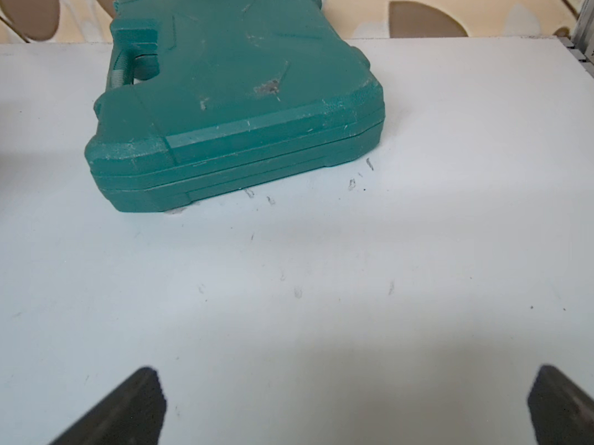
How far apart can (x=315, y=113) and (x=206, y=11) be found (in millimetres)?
193

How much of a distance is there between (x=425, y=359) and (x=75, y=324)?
187 millimetres

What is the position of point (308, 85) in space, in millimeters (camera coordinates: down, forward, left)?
(-91, 254, -9)

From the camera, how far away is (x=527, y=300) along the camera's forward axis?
0.660 feet

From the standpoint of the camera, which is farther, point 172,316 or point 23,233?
point 23,233

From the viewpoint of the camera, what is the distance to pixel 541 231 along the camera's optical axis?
0.749ft

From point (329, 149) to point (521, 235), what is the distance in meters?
0.138

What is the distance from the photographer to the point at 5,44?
0.464 metres

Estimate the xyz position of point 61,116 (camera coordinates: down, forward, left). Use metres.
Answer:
(-0.092, 0.357, 0.211)

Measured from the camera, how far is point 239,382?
195 millimetres

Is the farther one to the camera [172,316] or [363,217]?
[363,217]

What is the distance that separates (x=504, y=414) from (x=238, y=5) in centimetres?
37.0

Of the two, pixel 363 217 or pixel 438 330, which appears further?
pixel 363 217

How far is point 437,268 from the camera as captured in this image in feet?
0.718

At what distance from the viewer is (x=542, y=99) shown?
1.064 ft

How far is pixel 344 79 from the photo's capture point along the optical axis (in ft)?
0.840

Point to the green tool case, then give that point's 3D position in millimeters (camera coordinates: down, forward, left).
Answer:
[238,88], at (-88, 257, 39)

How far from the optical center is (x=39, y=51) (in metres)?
0.458
